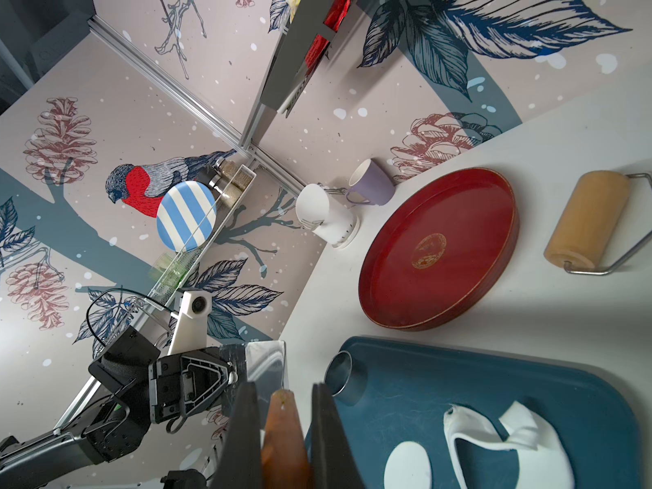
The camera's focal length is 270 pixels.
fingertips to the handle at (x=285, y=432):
0.021 m
